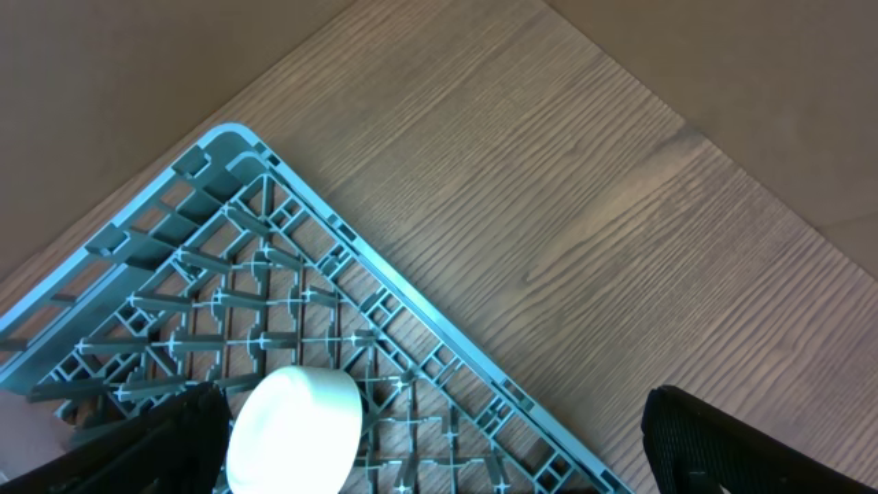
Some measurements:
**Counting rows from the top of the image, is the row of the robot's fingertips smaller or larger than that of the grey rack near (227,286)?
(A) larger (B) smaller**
(A) larger

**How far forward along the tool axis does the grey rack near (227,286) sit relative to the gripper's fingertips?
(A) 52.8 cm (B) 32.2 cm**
(B) 32.2 cm

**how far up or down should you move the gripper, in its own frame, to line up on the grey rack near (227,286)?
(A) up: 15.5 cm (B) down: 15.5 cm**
(B) down: 15.5 cm

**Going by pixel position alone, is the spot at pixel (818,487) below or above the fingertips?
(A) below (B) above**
(A) below

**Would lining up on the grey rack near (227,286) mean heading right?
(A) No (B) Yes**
(A) No

